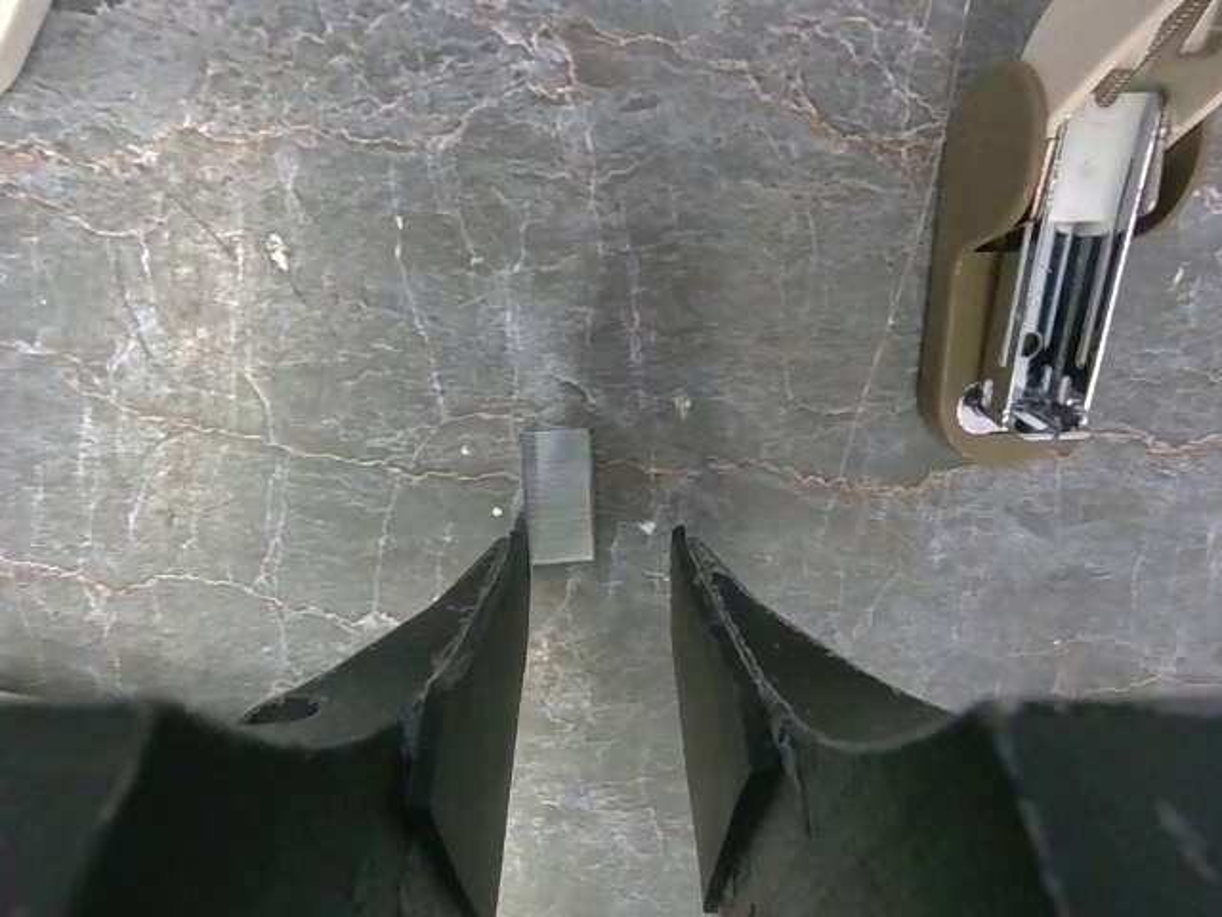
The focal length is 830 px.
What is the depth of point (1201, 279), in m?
0.149
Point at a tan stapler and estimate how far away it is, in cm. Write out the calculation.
Pixel: (1074, 151)
Edge pixels: (957, 109), (1154, 227)
Span in the image = sqrt((1154 - 957)^2 + (227 - 109)^2) = 230 px
Real span: about 3.5 cm
Depth = focal length * real span / span in the image = 830 * 3.5 / 230 = 12.6 cm
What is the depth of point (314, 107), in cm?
12.8
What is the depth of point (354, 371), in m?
0.142
